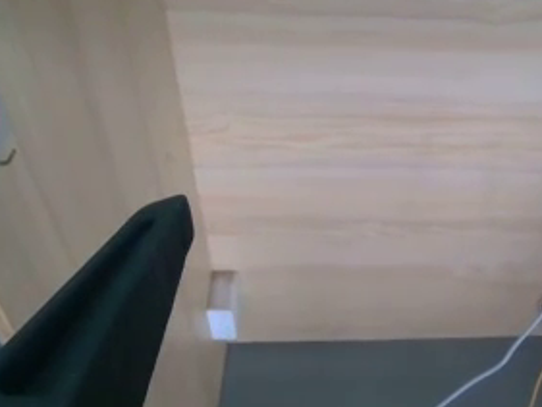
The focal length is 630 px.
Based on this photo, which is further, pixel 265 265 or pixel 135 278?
pixel 265 265

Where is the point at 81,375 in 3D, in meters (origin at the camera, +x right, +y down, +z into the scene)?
(-0.024, 0.023, 0.091)

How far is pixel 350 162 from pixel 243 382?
0.476m

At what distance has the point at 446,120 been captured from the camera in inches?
33.71

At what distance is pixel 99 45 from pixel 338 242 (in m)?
0.539

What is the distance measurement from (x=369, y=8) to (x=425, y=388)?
2.256 feet

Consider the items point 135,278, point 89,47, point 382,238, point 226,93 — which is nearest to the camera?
point 135,278

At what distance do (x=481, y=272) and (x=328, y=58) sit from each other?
1.589ft

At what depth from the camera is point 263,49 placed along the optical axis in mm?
800

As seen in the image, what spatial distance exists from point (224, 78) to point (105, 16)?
0.252 m

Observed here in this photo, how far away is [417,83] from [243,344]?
0.615 m

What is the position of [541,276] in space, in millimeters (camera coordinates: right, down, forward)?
(463, 127, 1065)

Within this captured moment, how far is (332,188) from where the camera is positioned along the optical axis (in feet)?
3.099

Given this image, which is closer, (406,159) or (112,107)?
(112,107)

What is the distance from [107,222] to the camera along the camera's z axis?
588 mm

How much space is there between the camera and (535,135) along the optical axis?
865 mm

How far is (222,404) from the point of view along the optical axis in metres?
1.138

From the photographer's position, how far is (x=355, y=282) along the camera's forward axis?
108.8 cm

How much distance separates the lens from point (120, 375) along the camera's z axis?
0.102 m

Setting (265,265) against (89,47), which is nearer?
(89,47)

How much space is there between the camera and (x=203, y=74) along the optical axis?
82.5cm

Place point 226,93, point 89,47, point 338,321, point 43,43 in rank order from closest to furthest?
point 43,43 → point 89,47 → point 226,93 → point 338,321

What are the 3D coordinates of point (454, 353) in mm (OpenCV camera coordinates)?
(339, 283, 1169)
